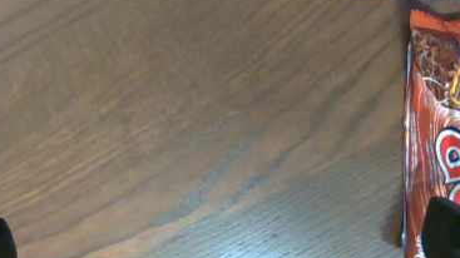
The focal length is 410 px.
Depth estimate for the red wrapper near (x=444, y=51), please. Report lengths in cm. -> 26.5
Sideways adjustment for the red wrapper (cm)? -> 15.5 to the right
